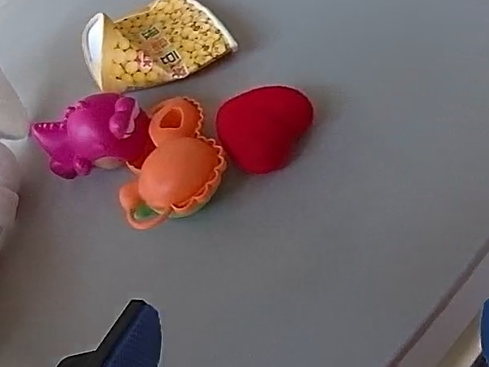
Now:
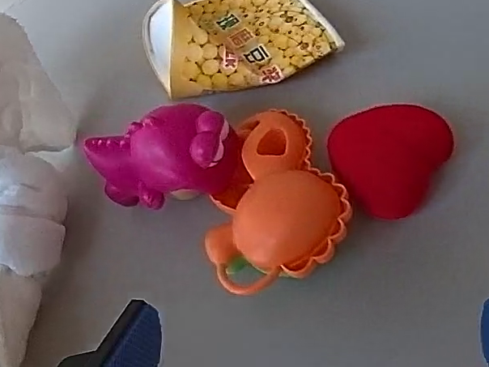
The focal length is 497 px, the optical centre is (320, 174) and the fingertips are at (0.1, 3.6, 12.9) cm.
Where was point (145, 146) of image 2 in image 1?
[77, 125]
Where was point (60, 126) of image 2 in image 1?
[17, 123]
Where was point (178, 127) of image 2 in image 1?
[101, 109]
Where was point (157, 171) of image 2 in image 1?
[86, 144]
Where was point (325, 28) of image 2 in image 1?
[223, 34]
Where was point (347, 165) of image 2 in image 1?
[228, 134]
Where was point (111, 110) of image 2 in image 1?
[56, 105]
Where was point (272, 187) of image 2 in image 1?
[168, 150]
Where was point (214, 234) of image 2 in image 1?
[126, 188]
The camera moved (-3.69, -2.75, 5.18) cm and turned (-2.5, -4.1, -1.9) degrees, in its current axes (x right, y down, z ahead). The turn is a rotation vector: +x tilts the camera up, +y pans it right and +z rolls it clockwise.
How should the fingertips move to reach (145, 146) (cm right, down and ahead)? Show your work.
In image 1: (77, 125)
Lens distortion: too large to triangulate
Depth ≈ 17.9 cm
Right of the camera ≈ -6.6 cm
Down from the camera ≈ -1.1 cm
From the fingertips = (right, down, depth) - fingertips = (-6.6, -1.1, 17.9) - (0.1, 3.6, 12.9) = (-6.7, -4.7, 5.0) cm
Between the fingers? no
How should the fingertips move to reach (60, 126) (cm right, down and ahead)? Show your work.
In image 1: (17, 123)
Lens distortion: too large to triangulate
Depth ≈ 23.0 cm
Right of the camera ≈ -13.4 cm
Down from the camera ≈ -2.5 cm
From the fingertips = (right, down, depth) - fingertips = (-13.4, -2.5, 23.0) - (0.1, 3.6, 12.9) = (-13.5, -6.1, 10.1) cm
Between the fingers? no
